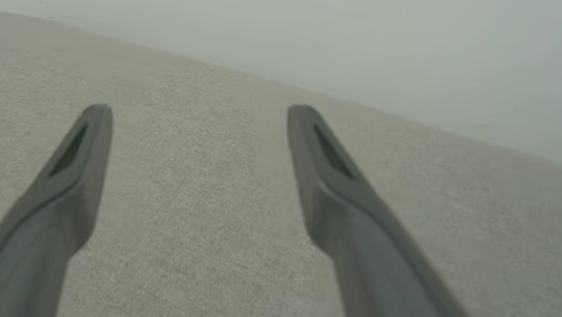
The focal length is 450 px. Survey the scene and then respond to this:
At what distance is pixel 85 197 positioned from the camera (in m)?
0.080

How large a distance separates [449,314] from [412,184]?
305 millimetres

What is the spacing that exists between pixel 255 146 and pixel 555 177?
0.250 m

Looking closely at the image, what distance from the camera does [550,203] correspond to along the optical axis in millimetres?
379

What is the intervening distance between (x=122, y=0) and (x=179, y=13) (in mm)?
115

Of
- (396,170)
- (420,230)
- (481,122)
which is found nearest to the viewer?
(420,230)

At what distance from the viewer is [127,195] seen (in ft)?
1.014

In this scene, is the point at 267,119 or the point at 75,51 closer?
the point at 267,119

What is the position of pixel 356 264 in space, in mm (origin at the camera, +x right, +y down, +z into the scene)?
(12, 17, 80)

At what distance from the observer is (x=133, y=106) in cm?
39.6

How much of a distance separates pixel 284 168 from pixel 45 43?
0.351 m

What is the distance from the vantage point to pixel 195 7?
66.0cm

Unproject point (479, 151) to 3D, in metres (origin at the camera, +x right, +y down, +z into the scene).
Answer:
(0.173, -0.008, 0.431)

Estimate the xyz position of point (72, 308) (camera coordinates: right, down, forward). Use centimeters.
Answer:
(-11.6, 8.5, 24.4)

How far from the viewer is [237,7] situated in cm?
63.7

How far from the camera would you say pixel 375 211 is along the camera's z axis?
0.084 meters

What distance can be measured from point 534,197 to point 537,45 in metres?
0.251

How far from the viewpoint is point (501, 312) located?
28.7 cm

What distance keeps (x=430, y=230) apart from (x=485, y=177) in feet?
0.319

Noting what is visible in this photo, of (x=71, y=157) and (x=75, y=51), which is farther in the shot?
(x=75, y=51)

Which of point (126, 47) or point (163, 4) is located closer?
point (126, 47)

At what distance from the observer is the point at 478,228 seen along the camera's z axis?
34.0 cm

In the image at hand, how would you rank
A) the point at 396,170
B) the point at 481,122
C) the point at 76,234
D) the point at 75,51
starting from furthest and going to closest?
the point at 481,122 → the point at 75,51 → the point at 396,170 → the point at 76,234
